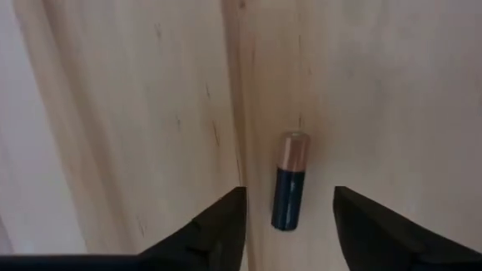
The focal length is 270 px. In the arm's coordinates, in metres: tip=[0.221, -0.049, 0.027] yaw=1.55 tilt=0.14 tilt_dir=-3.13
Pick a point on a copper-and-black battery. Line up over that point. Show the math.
Copper-and-black battery: at (288, 180)
Where the gripper would land: (284, 182)
Error right in the picture ~ 0.002 m
Error up in the picture ~ 0.001 m
Picture right, in the arm's axes = (cos(yaw), sin(yaw)) = (cos(1.55), sin(1.55)) = (0.021, 1.000)
Picture up, in the arm's axes = (-sin(yaw), cos(yaw)) = (-1.000, 0.021)
Move = error right * picture right + error up * picture up = 0.002 * (0.021, 1.000) + 0.001 * (-1.000, 0.021) = (-0.001, 0.002) m
New position = tip + move = (0.221, -0.049) + (-0.001, 0.002) = (0.220, -0.047) m
Length of the move = sqrt((-0.001)**2 + 0.002**2) = 0.002 m
Lined up before the move (within 0.02 m)? 0.002 < 0.02, so yes
